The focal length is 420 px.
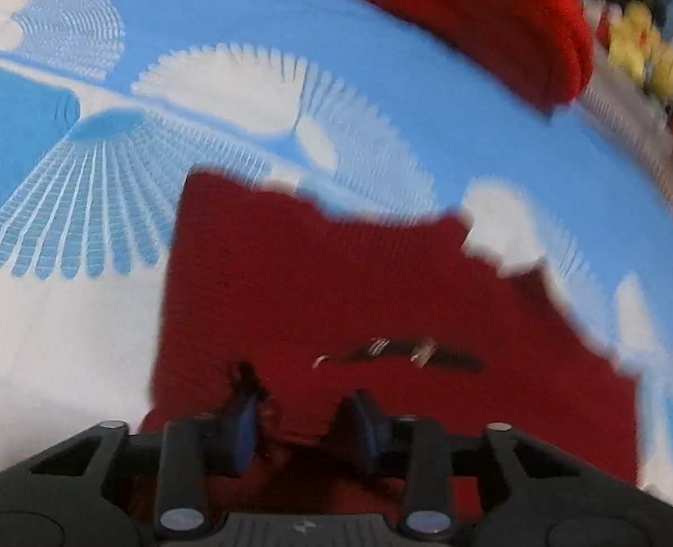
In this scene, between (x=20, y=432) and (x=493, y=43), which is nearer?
(x=20, y=432)

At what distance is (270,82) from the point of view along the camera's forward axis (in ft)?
1.127

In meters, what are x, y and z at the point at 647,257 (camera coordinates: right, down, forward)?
(0.598, -0.041, 0.644)

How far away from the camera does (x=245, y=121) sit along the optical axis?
0.306 m

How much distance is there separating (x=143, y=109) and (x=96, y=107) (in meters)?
0.036

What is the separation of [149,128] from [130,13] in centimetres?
17.2

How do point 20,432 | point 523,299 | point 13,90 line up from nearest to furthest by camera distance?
point 20,432
point 13,90
point 523,299

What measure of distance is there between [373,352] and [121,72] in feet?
0.920

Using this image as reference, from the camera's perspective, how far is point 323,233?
0.859ft

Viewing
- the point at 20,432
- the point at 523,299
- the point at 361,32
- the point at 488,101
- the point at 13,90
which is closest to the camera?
the point at 20,432

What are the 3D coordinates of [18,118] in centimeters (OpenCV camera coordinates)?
(-21.6, -11.2, 21.5)

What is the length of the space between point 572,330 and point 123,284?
36.3cm

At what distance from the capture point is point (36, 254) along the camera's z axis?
187 millimetres

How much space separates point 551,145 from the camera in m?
0.615

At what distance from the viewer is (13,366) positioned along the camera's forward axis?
0.521ft

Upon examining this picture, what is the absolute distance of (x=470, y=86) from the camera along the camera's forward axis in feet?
1.828

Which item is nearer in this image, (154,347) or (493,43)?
(154,347)

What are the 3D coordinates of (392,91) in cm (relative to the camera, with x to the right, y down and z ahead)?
(6.3, -20.1, 43.4)

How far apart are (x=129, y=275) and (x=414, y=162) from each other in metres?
0.275

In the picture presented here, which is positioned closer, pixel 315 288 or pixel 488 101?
pixel 315 288

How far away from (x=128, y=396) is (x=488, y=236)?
0.338 m

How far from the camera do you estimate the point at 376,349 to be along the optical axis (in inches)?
9.05

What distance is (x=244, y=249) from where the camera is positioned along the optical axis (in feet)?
0.749
